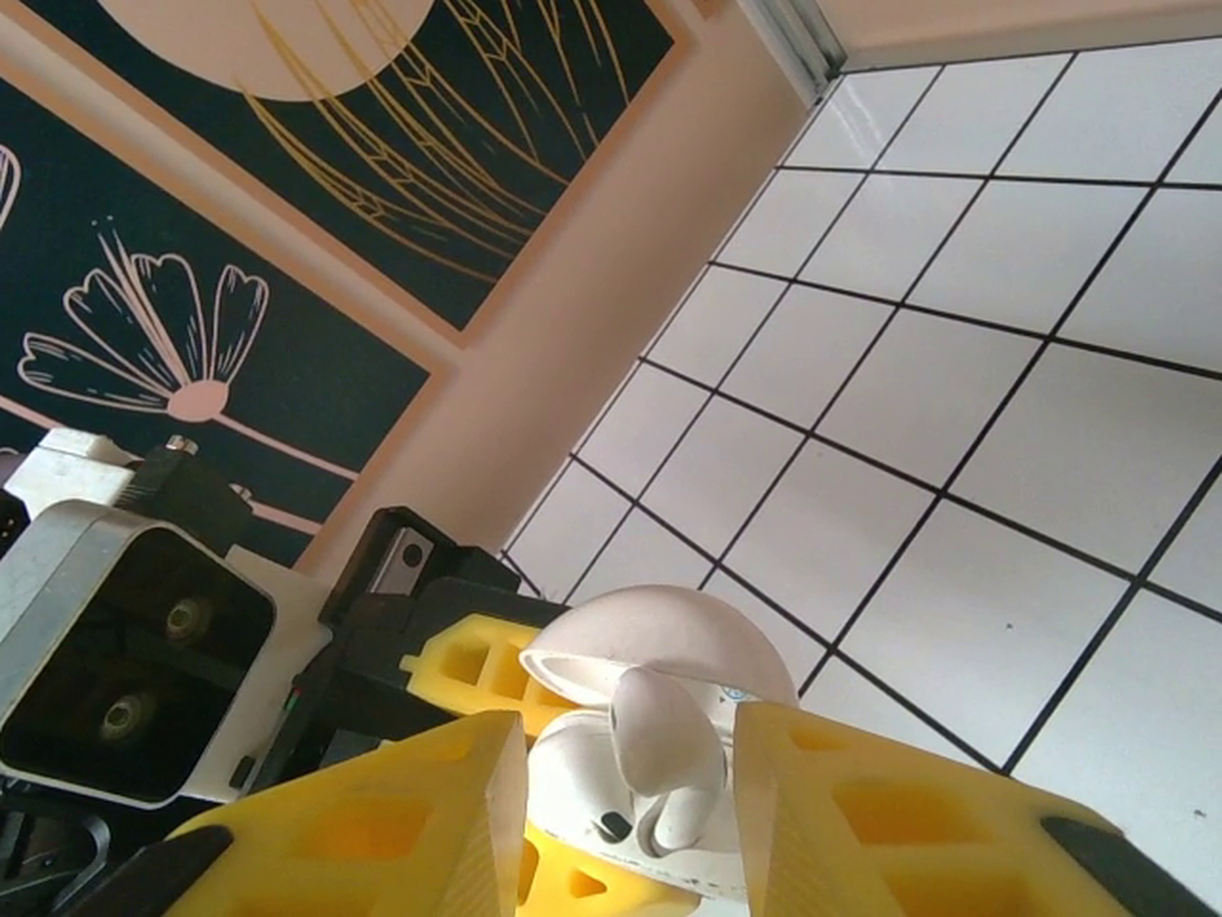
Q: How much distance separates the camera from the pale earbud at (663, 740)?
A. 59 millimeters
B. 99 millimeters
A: B
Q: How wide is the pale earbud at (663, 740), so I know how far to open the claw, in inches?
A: 0.6 inches
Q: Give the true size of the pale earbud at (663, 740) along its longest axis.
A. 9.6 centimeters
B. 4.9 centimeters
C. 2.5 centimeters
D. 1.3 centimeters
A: C
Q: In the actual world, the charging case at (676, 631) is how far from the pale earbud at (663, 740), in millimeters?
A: 15 millimeters
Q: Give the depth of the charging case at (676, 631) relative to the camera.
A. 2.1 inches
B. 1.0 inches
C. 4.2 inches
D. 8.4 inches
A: C
